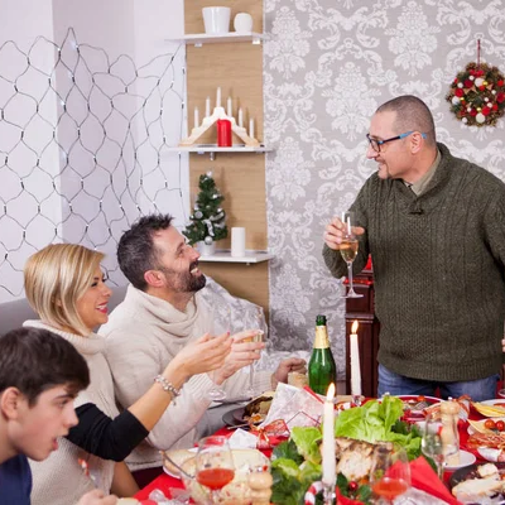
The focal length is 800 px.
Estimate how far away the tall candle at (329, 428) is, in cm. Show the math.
Edge pixels: (329, 384), (331, 486)
Actual size ≈ 20.2 cm
Apparent size = sqrt((331 - 329)^2 + (486 - 384)^2) = 102 px
Depth = focal length * actual size / apparent size = 800 * 20.2 / 102 = 158.4 cm
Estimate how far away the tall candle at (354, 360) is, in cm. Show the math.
Edge pixels: (354, 320), (356, 399)
Actual size ≈ 22.7 cm
Apparent size = sqrt((356 - 354)^2 + (399 - 320)^2) = 79 px
Depth = focal length * actual size / apparent size = 800 * 22.7 / 79 = 229.9 cm
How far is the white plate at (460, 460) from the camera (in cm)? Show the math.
Edge pixels: (444, 466), (475, 456)
Actual size ≈ 8.4 cm
Apparent size = sqrt((475 - 444)^2 + (466 - 456)^2) = 33 px
Depth = focal length * actual size / apparent size = 800 * 8.4 / 33 = 203.6 cm
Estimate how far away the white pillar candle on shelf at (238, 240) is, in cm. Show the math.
Edge pixels: (238, 226), (238, 257)
Actual size ≈ 19.1 cm
Apparent size = 257 - 226 = 31 px
Depth = focal length * actual size / apparent size = 800 * 19.1 / 31 = 492.9 cm
